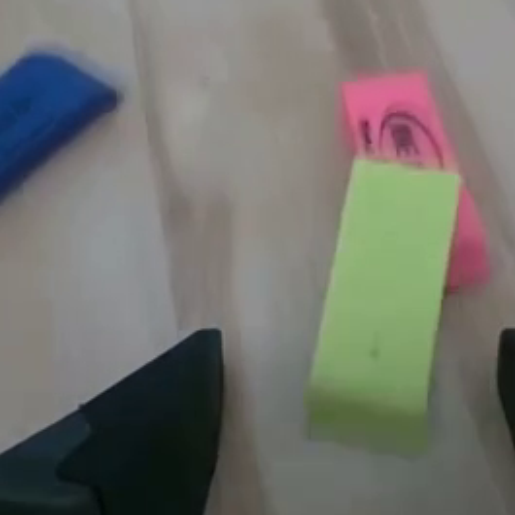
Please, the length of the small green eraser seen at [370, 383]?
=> 4.9 cm.
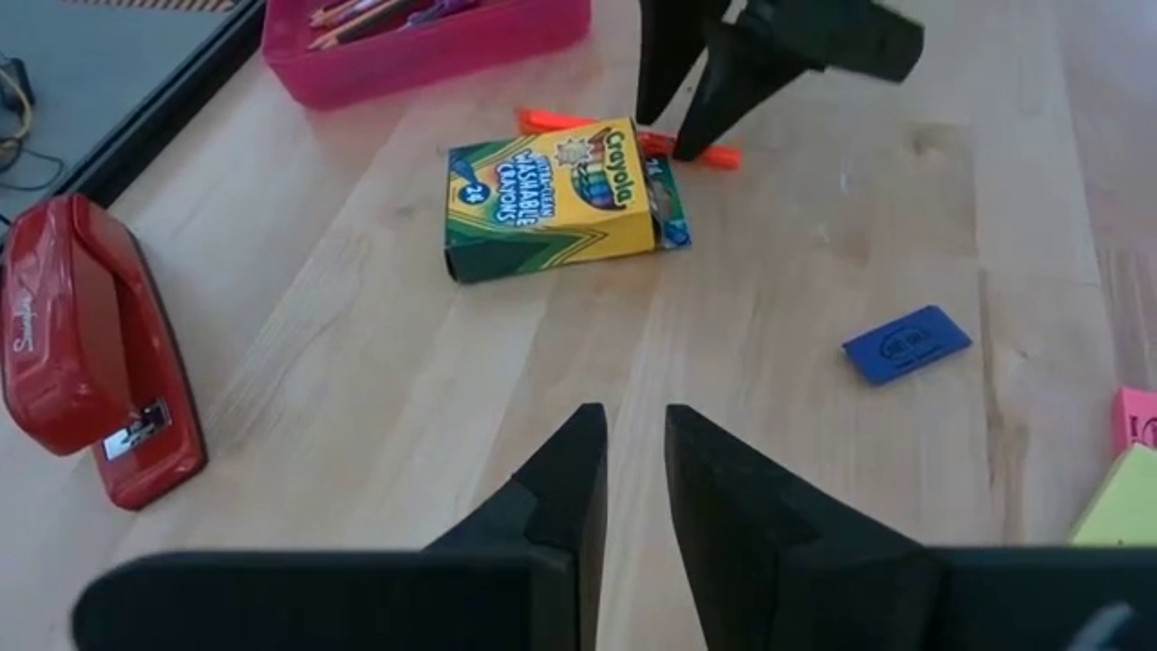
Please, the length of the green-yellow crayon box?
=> 11.9 cm.
